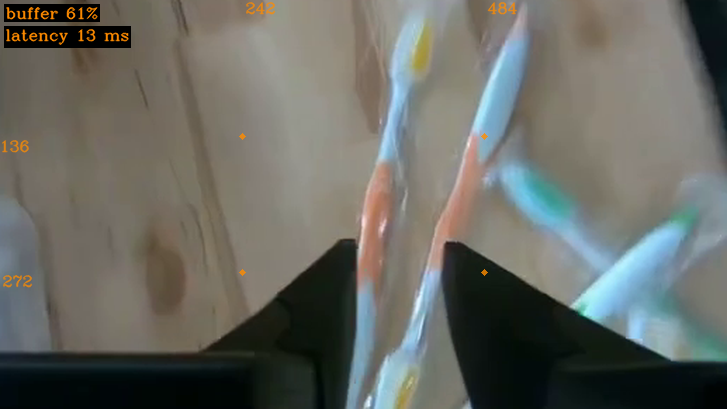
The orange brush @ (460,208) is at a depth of 19 cm.
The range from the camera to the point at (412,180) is 20 cm.
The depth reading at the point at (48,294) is 19 cm.
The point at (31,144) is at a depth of 19 cm.
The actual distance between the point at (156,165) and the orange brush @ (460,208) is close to 13 cm.
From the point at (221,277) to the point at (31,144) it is 10 cm.
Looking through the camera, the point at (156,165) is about 19 cm away.
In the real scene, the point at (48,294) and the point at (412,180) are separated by 16 cm, point to point.
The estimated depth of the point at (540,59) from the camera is 20 cm.
